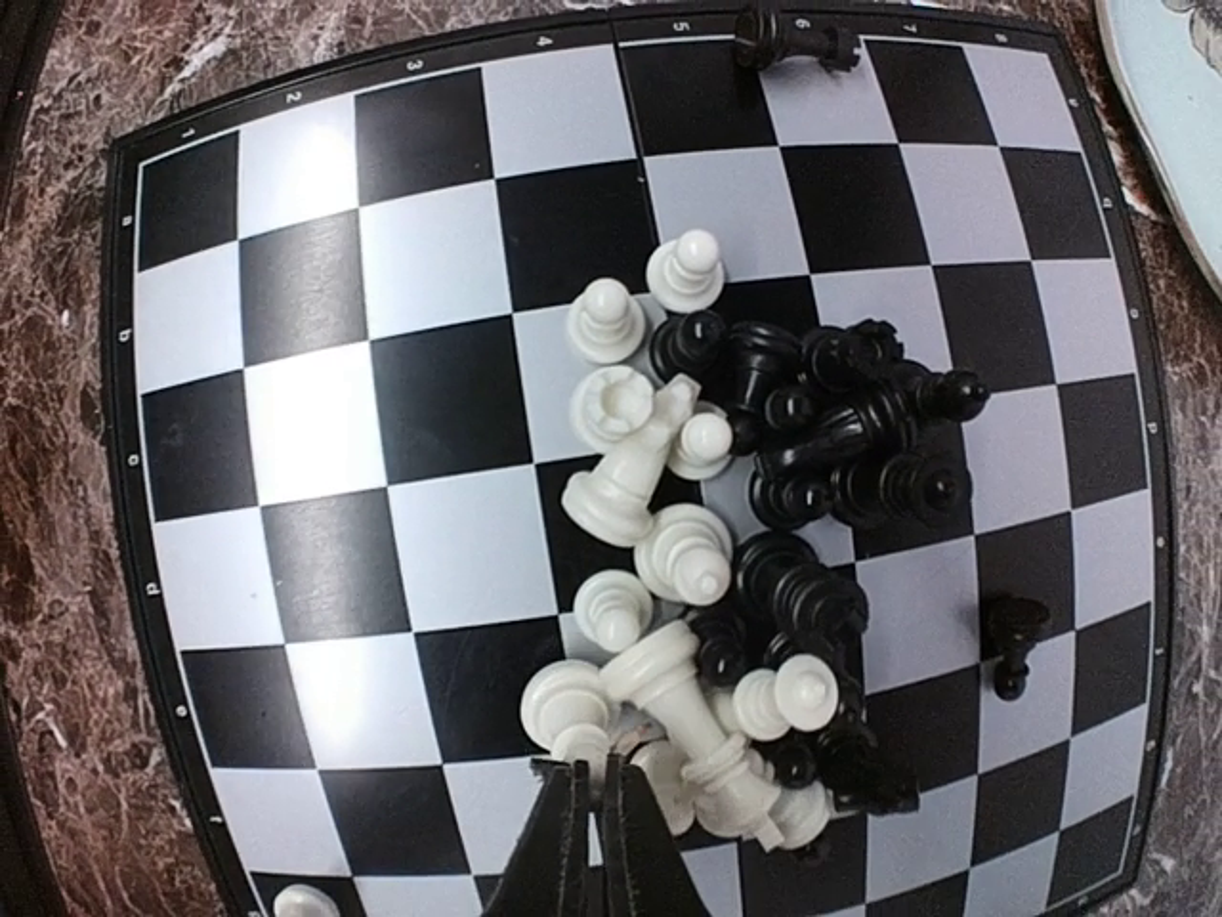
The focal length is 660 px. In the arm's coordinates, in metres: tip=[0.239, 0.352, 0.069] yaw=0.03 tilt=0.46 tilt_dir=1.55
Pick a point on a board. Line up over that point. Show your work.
Board: at (306, 402)
Where the gripper would land: (593, 748)
Gap right in the picture ≈ -0.061 m
Gap up in the picture ≈ 0.065 m
Picture right, in the arm's axes = (cos(yaw), sin(yaw)) = (cos(0.03), sin(0.03)) = (1.000, 0.030)
Picture up, in the arm's axes = (-sin(yaw), cos(yaw)) = (-0.030, 1.000)
Move = gap right × picture right + gap up × picture up = -0.061 × (1.000, 0.030) + 0.065 × (-0.030, 1.000) = (-0.063, 0.063) m
New position = tip + move = (0.239, 0.352) + (-0.063, 0.063) = (0.176, 0.415) m
Length of the move = √((-0.063)² + 0.063²) = 0.089 m
Lined up to begin with (within 0.02 m)? 0.089 ≥ 0.02, so no
